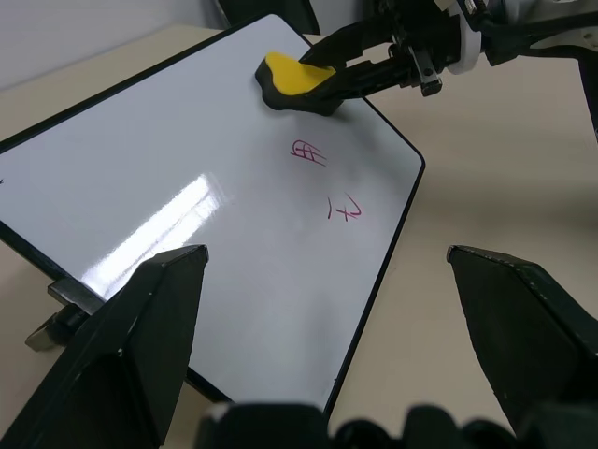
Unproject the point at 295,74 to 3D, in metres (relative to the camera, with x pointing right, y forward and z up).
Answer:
(-0.003, 0.261, 0.109)

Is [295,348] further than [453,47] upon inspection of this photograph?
No

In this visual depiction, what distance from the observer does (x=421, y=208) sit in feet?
1.034

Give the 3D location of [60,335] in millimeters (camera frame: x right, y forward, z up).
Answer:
(-90, 136, -41)

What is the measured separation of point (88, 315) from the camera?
141 mm

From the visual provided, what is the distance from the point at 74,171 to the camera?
167mm

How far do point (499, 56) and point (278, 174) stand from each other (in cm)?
17.2

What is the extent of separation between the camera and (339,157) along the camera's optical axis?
0.280 metres

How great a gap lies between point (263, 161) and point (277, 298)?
3.54 inches

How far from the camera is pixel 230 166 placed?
0.220 m

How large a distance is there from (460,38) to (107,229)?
0.783ft

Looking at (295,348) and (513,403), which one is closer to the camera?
(513,403)

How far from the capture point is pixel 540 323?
0.067m

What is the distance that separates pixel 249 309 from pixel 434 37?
20.7 centimetres

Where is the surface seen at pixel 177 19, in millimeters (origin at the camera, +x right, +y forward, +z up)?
(-271, 801, 462)

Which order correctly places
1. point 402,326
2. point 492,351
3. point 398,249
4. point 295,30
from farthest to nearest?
1. point 295,30
2. point 398,249
3. point 402,326
4. point 492,351

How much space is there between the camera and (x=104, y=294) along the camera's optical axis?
0.152 m

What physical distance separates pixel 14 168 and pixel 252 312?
12.4 cm

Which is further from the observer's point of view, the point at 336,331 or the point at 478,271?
the point at 336,331

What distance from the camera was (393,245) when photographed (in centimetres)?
27.2

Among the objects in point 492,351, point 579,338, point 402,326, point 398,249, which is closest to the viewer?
point 579,338

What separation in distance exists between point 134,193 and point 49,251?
0.046m

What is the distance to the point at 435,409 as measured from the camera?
0.168 ft
